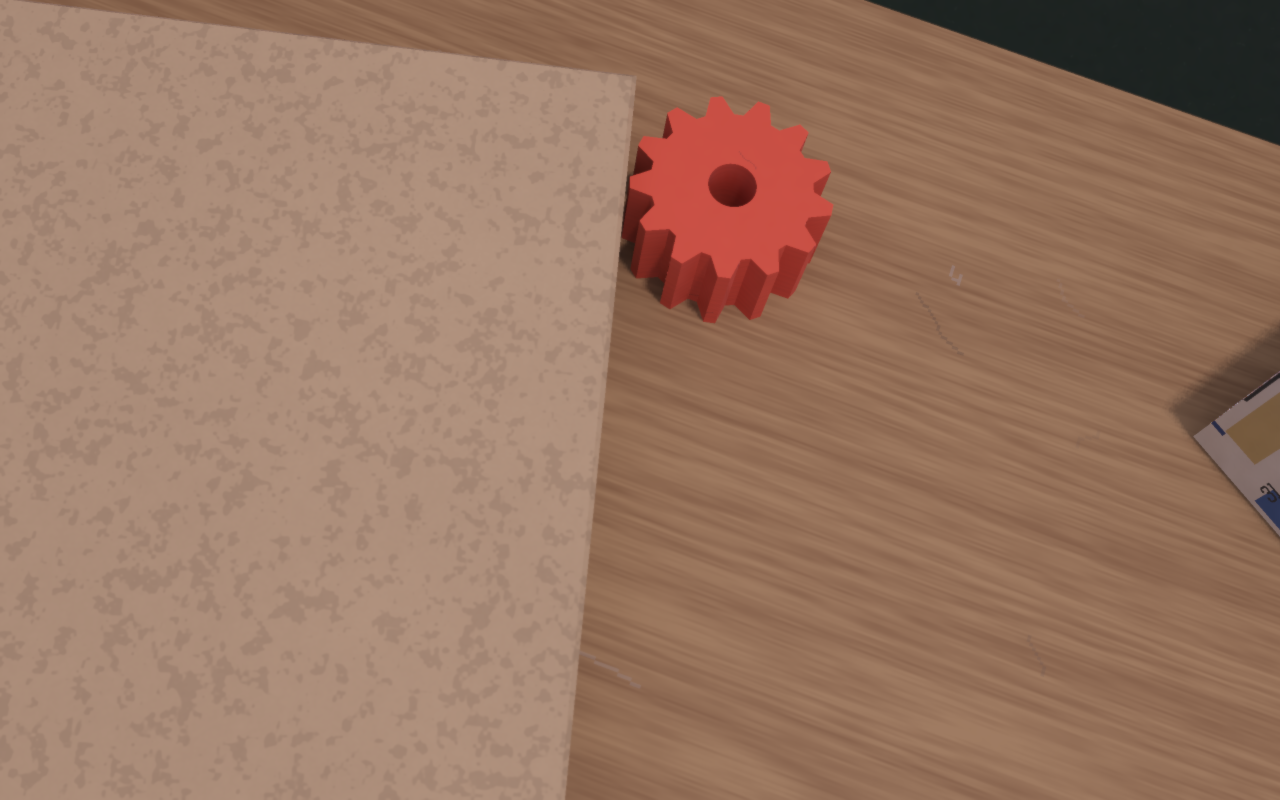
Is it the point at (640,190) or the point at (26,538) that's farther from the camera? The point at (640,190).
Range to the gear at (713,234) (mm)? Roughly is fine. About 240 mm.
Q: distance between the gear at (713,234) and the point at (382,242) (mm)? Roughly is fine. About 54 mm.
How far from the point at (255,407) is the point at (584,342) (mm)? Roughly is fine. About 51 mm.
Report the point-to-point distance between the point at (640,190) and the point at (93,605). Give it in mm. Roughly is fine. About 107 mm.
